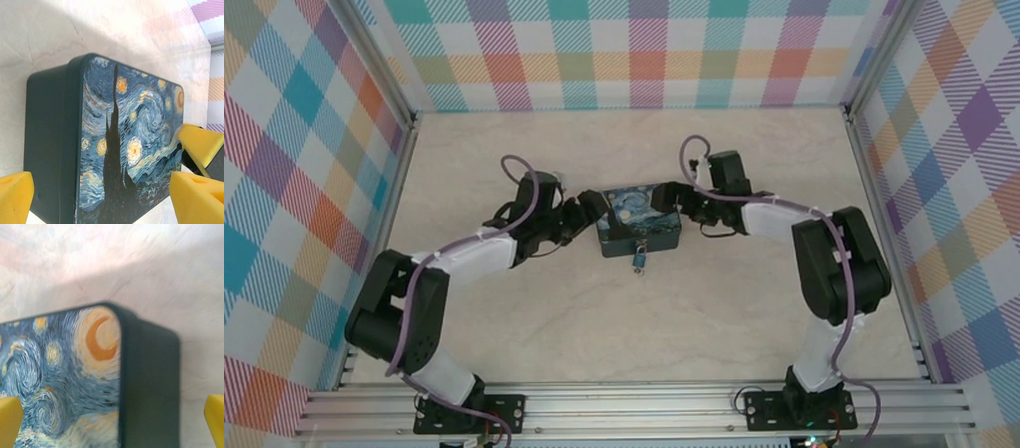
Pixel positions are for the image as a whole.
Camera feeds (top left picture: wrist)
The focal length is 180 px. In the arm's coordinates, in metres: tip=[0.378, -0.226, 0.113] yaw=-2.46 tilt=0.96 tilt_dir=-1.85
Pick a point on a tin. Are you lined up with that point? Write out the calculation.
Tin: at (107, 154)
Going straight down, the gripper lands at: (72, 173)
Gap right in the picture ~ 0.026 m
Gap up in the picture ~ 0.008 m
Picture right, in the arm's axes = (cos(yaw), sin(yaw)) = (cos(-2.46), sin(-2.46)) = (-0.777, -0.630)
Picture up, in the arm's axes = (-sin(yaw), cos(yaw)) = (0.630, -0.777)
Move = gap right * picture right + gap up * picture up = 0.026 * (-0.777, -0.630) + 0.008 * (0.630, -0.777) = (-0.015, -0.023) m
Goal = tip + move = (0.378, -0.226) + (-0.015, -0.023) = (0.363, -0.249) m
Distance to move = sqrt((-0.015)**2 + (-0.023)**2) = 0.027 m
Lined up (within 0.02 m)? 0.027 >= 0.02, so no
